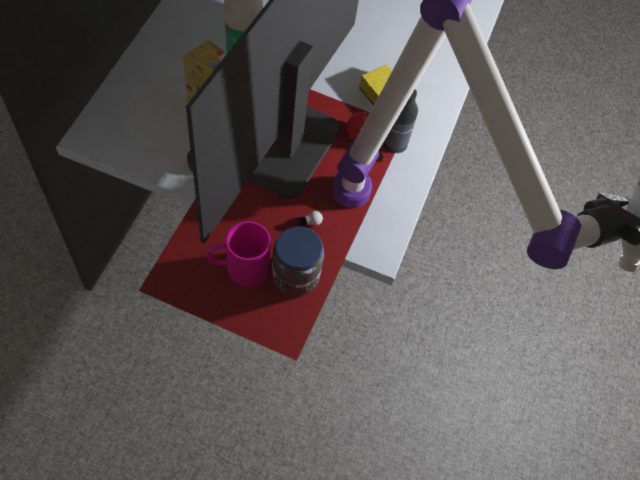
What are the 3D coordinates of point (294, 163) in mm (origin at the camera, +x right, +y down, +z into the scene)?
(-51, -153, 1528)

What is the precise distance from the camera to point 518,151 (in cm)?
102.7

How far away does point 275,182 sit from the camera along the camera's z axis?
1502 millimetres

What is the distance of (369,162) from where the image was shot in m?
1.393

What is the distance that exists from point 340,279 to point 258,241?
0.843m

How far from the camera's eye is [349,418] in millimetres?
2018

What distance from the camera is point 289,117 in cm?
142.3

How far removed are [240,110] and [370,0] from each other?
0.712 metres

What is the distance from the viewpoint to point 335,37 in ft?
5.046

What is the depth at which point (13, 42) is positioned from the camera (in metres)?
1.345

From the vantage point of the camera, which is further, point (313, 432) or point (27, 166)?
point (27, 166)

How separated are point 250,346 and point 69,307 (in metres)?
0.508

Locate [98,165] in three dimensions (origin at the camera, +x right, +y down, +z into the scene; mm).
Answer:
(-436, -147, 1509)

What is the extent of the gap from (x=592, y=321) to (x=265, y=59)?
1.431 m

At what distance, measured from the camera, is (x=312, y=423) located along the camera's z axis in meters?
2.003

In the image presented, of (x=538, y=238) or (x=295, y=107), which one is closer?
(x=538, y=238)

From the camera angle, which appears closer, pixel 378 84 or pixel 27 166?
pixel 378 84
